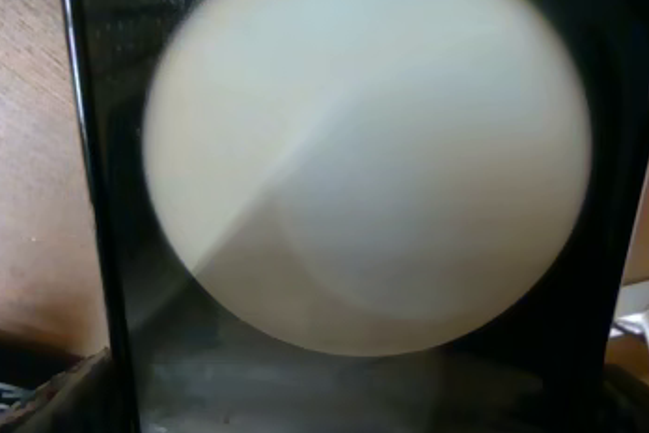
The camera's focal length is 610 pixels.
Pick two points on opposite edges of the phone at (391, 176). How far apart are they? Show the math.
Real size ≈ 7.4 cm
Edges: (88, 176), (644, 176)
Size in pixels = 644 - 88 = 556 px
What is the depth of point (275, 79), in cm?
7.5
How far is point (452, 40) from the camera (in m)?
0.074
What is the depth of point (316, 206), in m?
0.080
